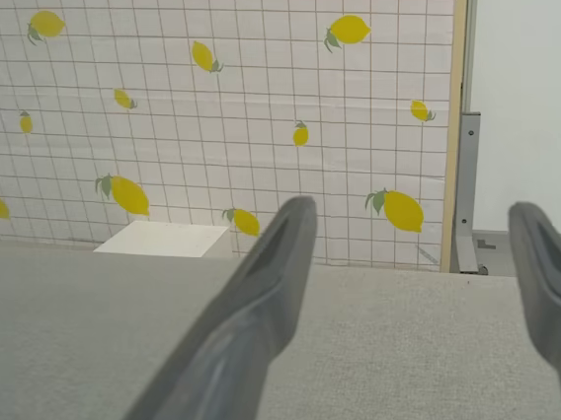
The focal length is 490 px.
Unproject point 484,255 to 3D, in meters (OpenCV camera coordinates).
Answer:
(0.455, 0.108, 1.044)

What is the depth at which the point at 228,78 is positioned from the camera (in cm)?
95.0

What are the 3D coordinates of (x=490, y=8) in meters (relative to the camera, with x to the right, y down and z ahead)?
(0.392, -0.382, 0.842)

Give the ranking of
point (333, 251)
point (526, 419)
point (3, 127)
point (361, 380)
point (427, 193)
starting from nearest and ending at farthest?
point (526, 419)
point (361, 380)
point (427, 193)
point (333, 251)
point (3, 127)

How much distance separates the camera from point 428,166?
2.926 ft

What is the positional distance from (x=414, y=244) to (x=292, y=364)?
0.649 m

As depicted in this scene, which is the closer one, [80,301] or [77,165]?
[80,301]

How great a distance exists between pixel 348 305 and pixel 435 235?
22.49 inches

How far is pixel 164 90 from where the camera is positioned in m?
1.002

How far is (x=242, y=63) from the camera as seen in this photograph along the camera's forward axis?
930 millimetres

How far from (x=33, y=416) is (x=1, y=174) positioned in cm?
98.5

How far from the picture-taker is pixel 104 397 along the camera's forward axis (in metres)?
0.361

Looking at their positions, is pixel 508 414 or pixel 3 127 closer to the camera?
pixel 508 414

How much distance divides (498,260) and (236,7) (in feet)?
2.448

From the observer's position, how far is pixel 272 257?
0.310 feet

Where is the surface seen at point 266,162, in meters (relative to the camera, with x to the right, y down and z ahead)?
(-0.024, -0.095, 0.998)

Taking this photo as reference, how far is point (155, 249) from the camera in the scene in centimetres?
103.0

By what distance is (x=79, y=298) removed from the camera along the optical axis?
481 mm

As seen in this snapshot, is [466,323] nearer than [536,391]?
No

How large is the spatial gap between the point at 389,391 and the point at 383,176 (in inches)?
25.12

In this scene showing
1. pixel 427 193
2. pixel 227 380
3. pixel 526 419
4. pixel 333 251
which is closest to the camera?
pixel 227 380

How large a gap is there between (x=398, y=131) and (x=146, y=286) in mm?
561

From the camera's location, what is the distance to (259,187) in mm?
1026
